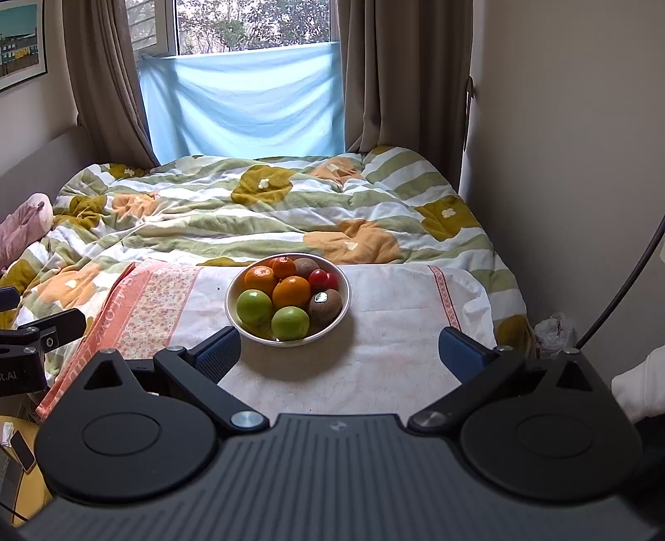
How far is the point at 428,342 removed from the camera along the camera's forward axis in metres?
0.443

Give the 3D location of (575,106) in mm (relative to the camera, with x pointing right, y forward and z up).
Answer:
(688, 614, 428)

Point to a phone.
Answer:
(23, 452)

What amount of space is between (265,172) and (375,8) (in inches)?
33.85

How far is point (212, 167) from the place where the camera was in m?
1.301

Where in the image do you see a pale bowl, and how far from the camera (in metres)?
(231,315), 0.447 metres

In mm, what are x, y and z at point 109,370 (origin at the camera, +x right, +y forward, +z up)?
(-68, 69, -34)

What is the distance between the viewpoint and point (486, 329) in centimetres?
41.5

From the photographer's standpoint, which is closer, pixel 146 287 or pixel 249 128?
pixel 146 287

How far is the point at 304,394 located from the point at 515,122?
114.7 cm

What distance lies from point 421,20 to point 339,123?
0.723m

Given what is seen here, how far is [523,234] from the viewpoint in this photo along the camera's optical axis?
0.992m

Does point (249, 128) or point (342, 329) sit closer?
point (342, 329)

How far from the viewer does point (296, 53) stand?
1.347 metres

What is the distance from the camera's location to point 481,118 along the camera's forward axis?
1214 mm

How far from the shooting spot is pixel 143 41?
3.932ft

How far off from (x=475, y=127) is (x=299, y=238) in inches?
39.93

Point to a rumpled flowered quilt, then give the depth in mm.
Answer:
(249, 208), 1094 mm

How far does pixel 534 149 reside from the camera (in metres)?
0.869

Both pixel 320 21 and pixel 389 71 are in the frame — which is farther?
pixel 320 21
